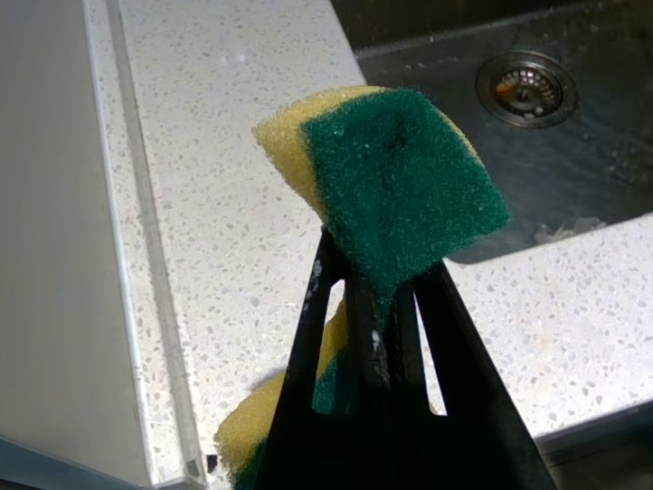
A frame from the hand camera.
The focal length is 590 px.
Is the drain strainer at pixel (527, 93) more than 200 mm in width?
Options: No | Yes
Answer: No
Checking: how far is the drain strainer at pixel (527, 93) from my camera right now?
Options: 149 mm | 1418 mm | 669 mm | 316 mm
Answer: 669 mm
